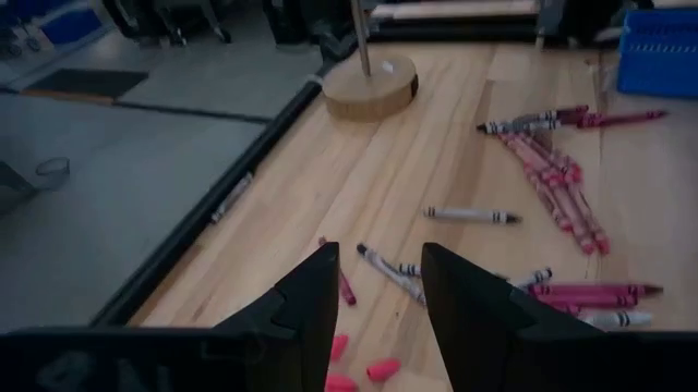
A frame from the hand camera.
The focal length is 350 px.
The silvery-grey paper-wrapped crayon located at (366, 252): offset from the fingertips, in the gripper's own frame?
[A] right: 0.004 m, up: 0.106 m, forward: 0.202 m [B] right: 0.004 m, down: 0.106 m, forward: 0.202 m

B

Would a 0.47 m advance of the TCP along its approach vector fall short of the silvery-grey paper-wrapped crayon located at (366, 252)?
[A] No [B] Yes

A

